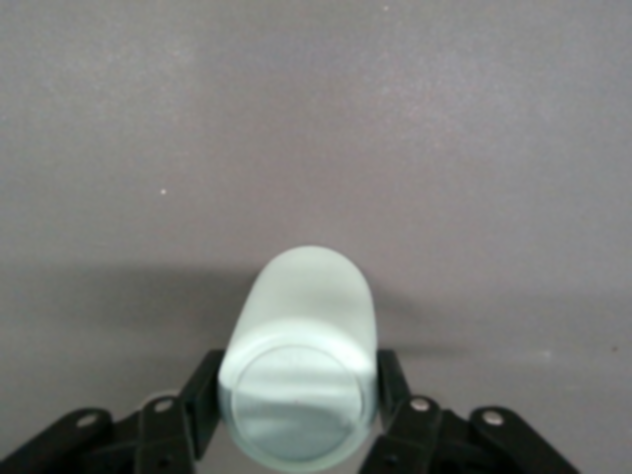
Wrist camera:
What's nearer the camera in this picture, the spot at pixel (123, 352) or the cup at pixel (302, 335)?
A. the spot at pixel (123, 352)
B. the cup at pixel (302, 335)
B
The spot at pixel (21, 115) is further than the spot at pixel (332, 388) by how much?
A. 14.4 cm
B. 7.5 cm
B
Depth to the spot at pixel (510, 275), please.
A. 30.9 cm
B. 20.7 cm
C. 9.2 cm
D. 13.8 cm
B
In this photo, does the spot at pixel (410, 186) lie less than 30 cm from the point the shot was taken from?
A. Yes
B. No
A
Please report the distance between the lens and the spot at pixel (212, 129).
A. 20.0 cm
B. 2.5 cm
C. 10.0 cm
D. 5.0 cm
A
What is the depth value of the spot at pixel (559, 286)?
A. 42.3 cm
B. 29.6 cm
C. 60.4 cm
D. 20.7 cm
D
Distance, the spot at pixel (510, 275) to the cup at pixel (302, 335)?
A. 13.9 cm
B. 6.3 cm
A
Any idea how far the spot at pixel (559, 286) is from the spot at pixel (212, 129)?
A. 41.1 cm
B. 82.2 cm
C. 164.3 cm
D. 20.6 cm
D
